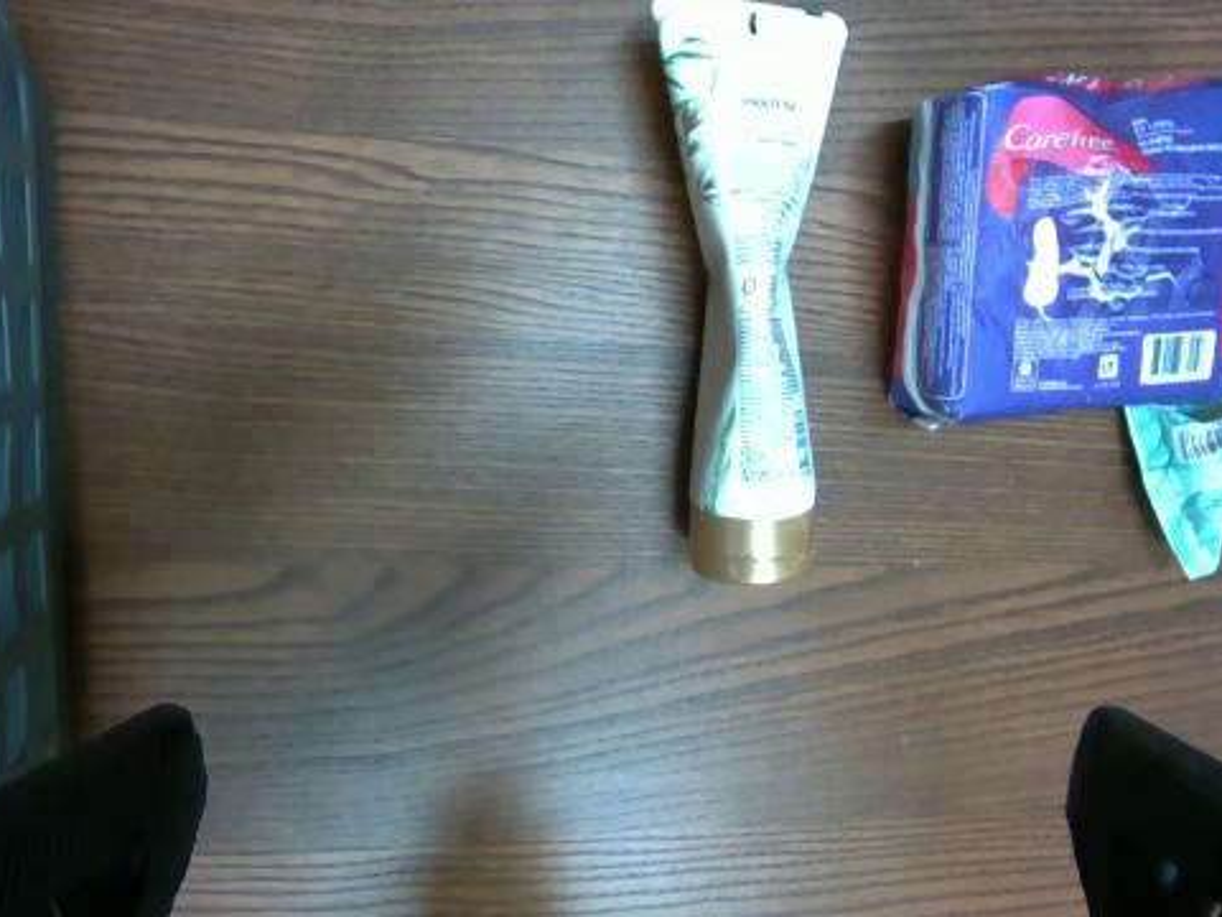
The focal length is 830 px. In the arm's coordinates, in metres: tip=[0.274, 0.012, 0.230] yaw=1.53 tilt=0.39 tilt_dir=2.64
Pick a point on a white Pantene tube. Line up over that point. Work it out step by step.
White Pantene tube: at (752, 52)
Spot straight below the gripper: (511, 478)
Offset right in the picture ≈ 0.081 m
Offset up in the picture ≈ 0.155 m
Picture right, in the arm's axes = (cos(yaw), sin(yaw)) = (cos(1.53), sin(1.53)) = (0.041, 0.999)
Picture up, in the arm's axes = (-sin(yaw), cos(yaw)) = (-0.999, 0.041)
Move = offset right · picture right + offset up · picture up = 0.081 · (0.041, 0.999) + 0.155 · (-0.999, 0.041) = (-0.152, 0.087) m
New position = tip + move = (0.274, 0.012) + (-0.152, 0.087) = (0.122, 0.099) m
Length of the move = √((-0.152)² + 0.087²) = 0.175 m
Lined up before moving (within 0.02 m)? 0.175 ≥ 0.02, so no
